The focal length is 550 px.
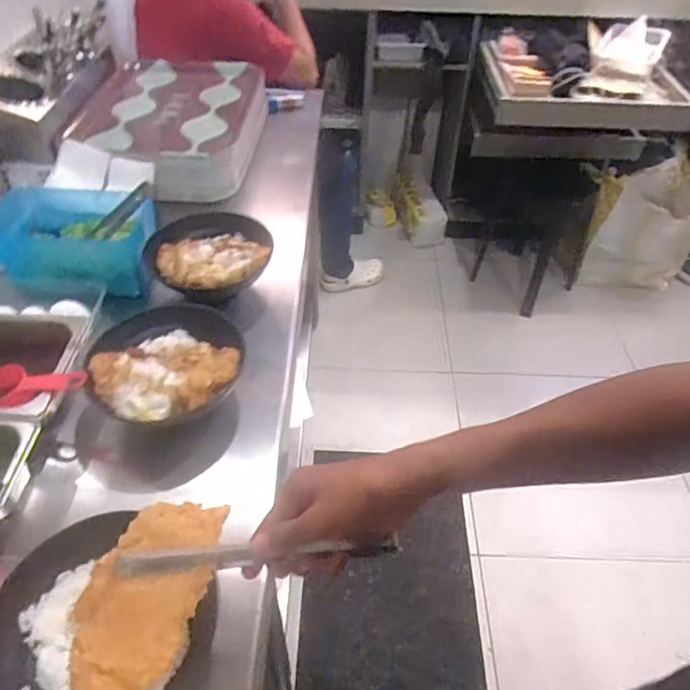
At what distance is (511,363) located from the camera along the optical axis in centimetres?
206.4

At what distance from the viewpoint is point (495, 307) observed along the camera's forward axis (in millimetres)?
1995

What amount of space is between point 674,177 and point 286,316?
1.461 m

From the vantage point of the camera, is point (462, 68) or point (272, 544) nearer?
point (272, 544)

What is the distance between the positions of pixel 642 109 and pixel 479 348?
2.891ft

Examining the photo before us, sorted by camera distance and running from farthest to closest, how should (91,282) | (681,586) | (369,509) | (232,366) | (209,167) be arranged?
(681,586) → (209,167) → (91,282) → (232,366) → (369,509)

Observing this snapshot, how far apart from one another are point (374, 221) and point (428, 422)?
3.212 feet

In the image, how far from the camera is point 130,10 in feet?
5.065

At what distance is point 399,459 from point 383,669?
99.6cm

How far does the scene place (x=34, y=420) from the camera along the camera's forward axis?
0.597m

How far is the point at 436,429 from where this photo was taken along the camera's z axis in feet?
5.491

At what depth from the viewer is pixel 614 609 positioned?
1.333 m

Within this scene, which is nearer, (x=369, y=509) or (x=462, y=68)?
(x=369, y=509)

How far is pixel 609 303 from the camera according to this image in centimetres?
205.1

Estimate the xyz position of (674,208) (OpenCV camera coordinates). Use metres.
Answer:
(1.160, -0.481, 1.951)

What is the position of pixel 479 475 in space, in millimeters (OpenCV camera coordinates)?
(98, 95, 403)

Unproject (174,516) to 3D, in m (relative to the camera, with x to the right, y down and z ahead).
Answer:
(-0.135, 0.136, 0.440)

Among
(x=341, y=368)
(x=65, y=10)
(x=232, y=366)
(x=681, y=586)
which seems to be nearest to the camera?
(x=232, y=366)

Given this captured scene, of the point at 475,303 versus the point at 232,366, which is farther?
the point at 475,303

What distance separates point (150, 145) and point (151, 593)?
0.956 m

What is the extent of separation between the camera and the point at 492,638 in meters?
1.249

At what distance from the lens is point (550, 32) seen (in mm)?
1628

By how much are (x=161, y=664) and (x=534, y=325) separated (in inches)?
72.89
